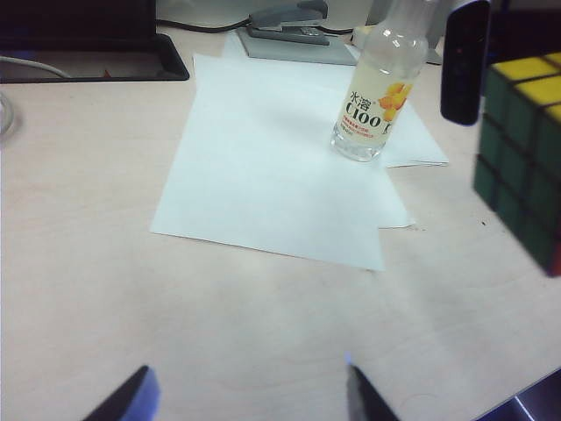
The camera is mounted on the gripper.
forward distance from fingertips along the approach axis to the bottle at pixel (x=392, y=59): 34.5 cm
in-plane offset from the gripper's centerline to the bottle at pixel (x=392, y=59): right 10.6 cm and up 2.1 cm
